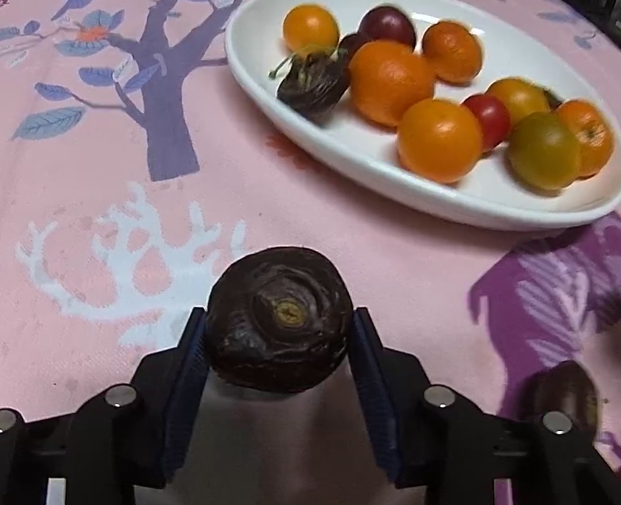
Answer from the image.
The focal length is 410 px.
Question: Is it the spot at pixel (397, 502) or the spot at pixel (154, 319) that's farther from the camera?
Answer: The spot at pixel (154, 319).

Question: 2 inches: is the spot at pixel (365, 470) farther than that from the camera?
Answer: Yes.

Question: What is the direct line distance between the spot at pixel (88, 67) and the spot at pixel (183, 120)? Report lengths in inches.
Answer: 3.9 inches.

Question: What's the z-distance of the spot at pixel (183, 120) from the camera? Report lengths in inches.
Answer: 7.5 inches.

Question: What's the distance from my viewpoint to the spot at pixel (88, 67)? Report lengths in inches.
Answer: 8.5 inches.

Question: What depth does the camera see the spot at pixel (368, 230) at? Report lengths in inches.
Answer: 6.5 inches.

